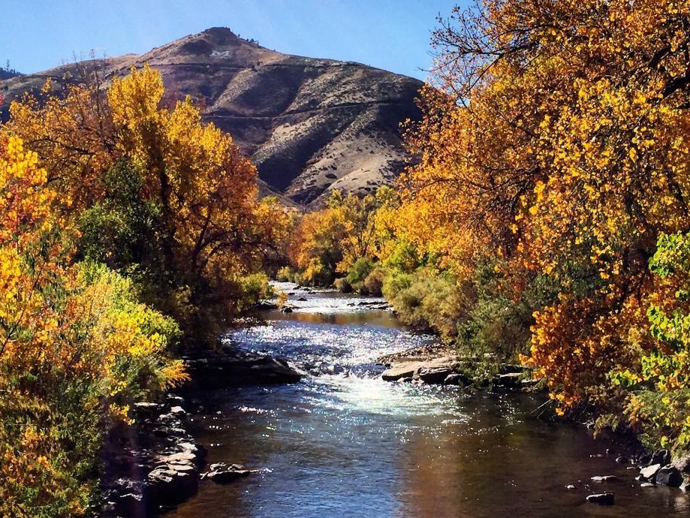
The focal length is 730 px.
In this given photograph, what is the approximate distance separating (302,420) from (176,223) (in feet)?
49.1

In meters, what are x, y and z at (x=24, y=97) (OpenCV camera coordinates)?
(-17.56, -8.87, 40.12)

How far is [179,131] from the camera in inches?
1446

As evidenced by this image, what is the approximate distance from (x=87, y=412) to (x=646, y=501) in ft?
40.3

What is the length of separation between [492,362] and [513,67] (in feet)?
45.6

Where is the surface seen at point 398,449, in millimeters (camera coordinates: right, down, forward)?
(1566, 5572, 21587)

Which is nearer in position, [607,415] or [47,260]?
[47,260]

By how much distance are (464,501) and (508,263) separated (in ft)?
27.2

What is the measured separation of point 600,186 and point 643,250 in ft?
16.0

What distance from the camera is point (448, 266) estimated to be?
138 feet

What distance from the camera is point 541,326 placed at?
19.3 meters

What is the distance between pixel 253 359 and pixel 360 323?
17.2 meters

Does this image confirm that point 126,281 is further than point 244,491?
Yes

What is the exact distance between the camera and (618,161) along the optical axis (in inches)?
454

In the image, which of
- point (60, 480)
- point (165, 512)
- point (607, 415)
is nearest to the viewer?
point (60, 480)

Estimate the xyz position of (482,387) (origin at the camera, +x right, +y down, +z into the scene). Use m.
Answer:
(5.59, 5.23, 29.83)

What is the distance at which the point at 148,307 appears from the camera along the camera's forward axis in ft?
91.8

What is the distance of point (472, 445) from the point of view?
2186cm

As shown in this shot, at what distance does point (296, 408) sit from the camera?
27.3 meters

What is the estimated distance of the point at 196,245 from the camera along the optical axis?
36680 millimetres

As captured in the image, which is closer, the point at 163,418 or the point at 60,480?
the point at 60,480

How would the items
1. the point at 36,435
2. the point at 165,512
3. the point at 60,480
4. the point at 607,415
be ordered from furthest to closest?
the point at 607,415, the point at 165,512, the point at 60,480, the point at 36,435

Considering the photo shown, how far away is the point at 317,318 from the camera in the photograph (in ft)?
176
